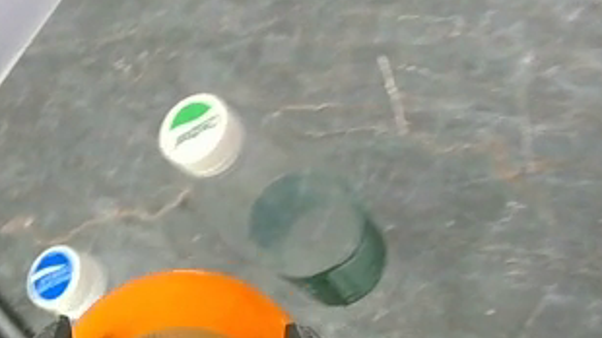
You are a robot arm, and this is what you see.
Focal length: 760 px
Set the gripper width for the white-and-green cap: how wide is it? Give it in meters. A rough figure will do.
0.04 m

